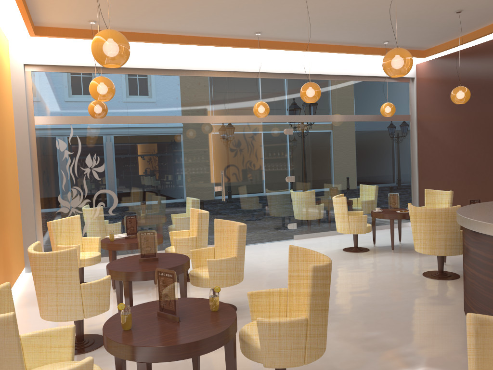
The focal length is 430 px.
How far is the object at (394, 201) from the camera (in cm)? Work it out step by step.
Opposite edges: (394, 192), (394, 208)
Physical size ≈ 29.5 cm
Size in the image = 208 - 192 = 16 px
Depth = focal length · physical size / size in the image = 430 · 29.5 / 16 = 792.8 cm
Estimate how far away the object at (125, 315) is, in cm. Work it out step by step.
Opposite edges: (122, 302), (128, 330)
Physical size ≈ 17.4 cm
Size in the image = √((128 - 122)² + (330 - 302)²) = 29 px
Depth = focal length · physical size / size in the image = 430 · 17.4 / 29 = 258.0 cm
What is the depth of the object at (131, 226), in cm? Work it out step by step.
Opposite edges: (130, 215), (132, 237)
Physical size ≈ 32.8 cm
Size in the image = √((132 - 130)² + (237 - 215)²) = 22 px
Depth = focal length · physical size / size in the image = 430 · 32.8 / 22 = 641.1 cm
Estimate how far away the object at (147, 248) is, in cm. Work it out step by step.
Opposite edges: (147, 230), (148, 261)
Physical size ≈ 33.5 cm
Size in the image = √((148 - 147)² + (261 - 230)²) = 31 px
Depth = focal length · physical size / size in the image = 430 · 33.5 / 31 = 464.7 cm
